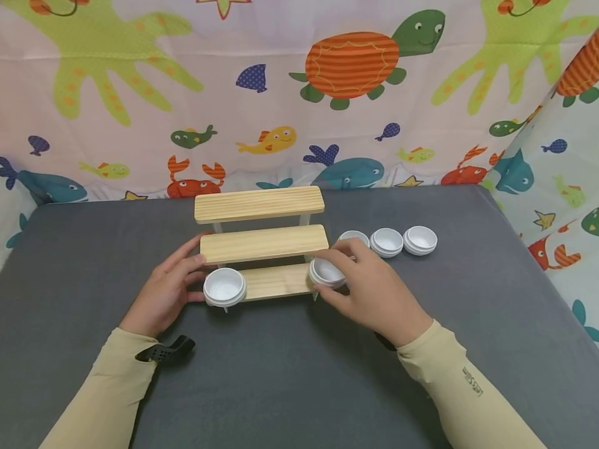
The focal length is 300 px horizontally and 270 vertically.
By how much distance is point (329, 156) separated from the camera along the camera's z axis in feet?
2.040

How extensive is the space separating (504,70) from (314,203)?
40.4cm

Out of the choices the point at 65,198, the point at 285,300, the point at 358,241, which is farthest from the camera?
the point at 65,198

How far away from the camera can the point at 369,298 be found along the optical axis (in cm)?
36.7

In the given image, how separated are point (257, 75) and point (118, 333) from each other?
17.82 inches

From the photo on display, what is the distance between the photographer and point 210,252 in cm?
46.4

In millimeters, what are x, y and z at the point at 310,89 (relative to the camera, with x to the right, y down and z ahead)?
(18, -247, 499)

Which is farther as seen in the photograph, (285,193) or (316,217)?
(316,217)

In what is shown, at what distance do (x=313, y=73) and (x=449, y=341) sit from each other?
0.460 meters

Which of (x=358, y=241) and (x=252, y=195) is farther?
(x=252, y=195)

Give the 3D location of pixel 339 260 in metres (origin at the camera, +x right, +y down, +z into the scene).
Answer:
(0.053, 0.054, 0.402)

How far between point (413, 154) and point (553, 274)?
0.369 metres

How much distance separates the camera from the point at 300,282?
49.0cm

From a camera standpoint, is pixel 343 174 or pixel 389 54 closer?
pixel 389 54

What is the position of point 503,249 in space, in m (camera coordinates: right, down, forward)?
(0.416, 0.057, 0.620)

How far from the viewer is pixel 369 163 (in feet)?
2.138

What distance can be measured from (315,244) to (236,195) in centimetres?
15.1

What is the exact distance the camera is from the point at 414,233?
0.577 m

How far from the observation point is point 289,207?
18.44 inches

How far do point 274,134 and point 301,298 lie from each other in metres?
0.336

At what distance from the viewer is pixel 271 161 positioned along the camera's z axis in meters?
0.617

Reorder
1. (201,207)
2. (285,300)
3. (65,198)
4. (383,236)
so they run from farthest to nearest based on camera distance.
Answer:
1. (65,198)
2. (383,236)
3. (285,300)
4. (201,207)

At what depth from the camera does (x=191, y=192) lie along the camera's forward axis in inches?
26.16
